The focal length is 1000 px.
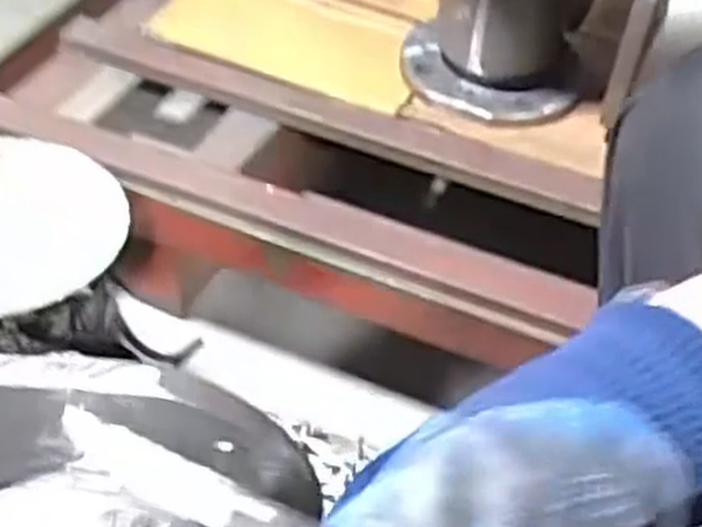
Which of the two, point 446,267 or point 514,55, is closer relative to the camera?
point 446,267

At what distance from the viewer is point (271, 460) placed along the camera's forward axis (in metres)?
0.361

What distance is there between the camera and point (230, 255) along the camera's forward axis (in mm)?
793

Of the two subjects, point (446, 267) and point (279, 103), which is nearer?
point (446, 267)

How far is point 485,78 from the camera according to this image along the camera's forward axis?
0.950 m

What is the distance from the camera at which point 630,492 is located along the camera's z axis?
0.233 meters

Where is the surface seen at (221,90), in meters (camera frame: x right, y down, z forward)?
(-0.124, -0.166, 0.958)

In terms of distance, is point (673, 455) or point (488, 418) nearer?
point (488, 418)

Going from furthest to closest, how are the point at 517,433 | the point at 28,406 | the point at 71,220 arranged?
the point at 71,220 → the point at 28,406 → the point at 517,433

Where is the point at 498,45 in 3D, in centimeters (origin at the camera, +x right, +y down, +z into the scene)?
(13.4, -19.7, 91.0)

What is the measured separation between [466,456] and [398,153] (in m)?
0.736

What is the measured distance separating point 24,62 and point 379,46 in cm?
35.2

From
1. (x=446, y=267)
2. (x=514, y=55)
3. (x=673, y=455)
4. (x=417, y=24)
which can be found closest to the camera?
(x=673, y=455)

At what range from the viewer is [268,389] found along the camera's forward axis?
2.799ft

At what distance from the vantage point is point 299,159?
3.177 feet

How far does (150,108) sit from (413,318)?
20.52 inches

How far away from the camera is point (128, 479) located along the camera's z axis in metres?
0.362

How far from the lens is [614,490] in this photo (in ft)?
0.749

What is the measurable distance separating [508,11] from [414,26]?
0.622 ft

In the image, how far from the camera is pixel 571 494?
0.717 ft

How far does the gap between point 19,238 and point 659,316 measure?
452 millimetres

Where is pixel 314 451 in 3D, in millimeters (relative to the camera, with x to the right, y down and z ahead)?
(-20, 104, 546)

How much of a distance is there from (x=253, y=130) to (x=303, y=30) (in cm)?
17.1
